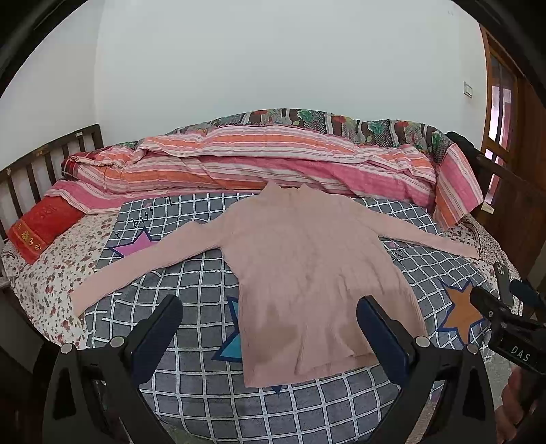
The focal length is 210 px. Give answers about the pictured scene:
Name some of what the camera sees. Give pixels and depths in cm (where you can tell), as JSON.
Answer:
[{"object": "grey checked blanket", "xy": [191, 273], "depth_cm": 37.9}, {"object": "red rectangular pillow", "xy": [41, 227]}]

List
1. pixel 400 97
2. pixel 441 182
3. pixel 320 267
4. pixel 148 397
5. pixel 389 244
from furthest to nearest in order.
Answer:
pixel 400 97 → pixel 441 182 → pixel 389 244 → pixel 320 267 → pixel 148 397

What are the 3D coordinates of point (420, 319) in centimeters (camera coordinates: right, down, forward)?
(25.9, 14.2, 27.0)

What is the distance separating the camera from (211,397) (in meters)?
0.23

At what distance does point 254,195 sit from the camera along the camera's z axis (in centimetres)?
59.0

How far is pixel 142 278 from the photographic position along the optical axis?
34.8 centimetres

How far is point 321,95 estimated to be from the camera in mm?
674

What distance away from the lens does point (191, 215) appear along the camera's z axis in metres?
0.55

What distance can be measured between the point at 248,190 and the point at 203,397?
55.7cm

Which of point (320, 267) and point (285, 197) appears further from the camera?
point (285, 197)

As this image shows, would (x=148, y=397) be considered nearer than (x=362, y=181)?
Yes

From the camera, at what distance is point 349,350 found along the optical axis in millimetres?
271

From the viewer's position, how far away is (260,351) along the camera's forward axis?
27.1 centimetres

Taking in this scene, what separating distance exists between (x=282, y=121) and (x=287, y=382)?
2.452 feet

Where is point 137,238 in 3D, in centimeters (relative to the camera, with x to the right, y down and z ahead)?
(-34.3, 0.4, 47.1)

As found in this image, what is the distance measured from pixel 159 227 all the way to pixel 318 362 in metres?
0.49

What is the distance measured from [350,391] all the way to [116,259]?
54.0 centimetres

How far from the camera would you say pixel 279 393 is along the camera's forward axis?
0.24m
